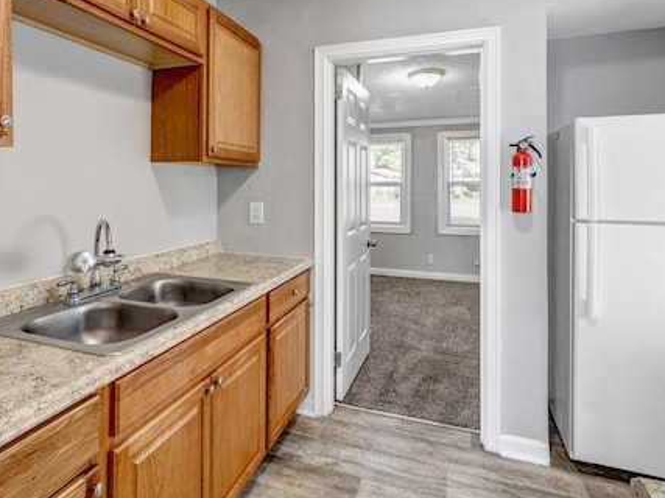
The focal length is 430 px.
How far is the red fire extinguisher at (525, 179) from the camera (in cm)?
199.3
